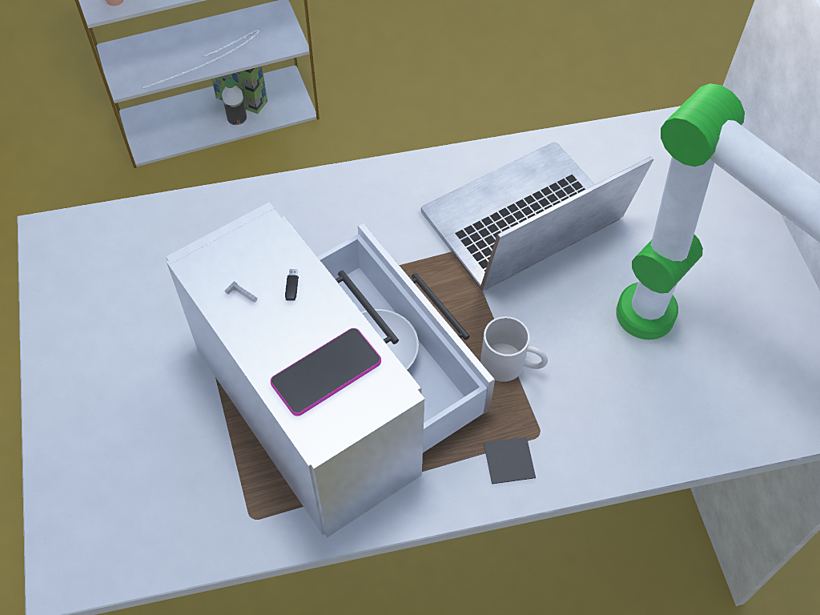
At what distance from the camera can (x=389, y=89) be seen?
3324 mm

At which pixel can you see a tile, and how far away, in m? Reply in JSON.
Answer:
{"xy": [509, 460], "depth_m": 1.614}

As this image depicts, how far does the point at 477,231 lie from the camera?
184.0cm

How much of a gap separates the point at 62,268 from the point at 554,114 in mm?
1901

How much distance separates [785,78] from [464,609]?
140.6 cm

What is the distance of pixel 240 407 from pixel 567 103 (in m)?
2.024

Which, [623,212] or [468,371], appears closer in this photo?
[468,371]

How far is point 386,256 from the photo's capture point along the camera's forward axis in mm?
1674

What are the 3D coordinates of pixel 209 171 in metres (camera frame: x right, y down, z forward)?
(-0.621, -0.420, 3.138)

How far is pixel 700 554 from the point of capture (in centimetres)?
250.6

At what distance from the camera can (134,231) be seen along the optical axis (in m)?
1.853

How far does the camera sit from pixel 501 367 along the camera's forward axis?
165.3cm

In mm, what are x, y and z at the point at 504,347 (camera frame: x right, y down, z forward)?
(161, 69, 1722)

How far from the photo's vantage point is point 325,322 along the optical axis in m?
1.438

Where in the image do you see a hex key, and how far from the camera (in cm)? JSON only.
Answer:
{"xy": [241, 291], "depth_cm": 145.6}

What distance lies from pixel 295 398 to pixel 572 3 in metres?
2.582

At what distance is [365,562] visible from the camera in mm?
2492

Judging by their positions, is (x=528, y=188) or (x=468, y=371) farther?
(x=528, y=188)

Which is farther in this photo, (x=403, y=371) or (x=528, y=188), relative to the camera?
(x=528, y=188)
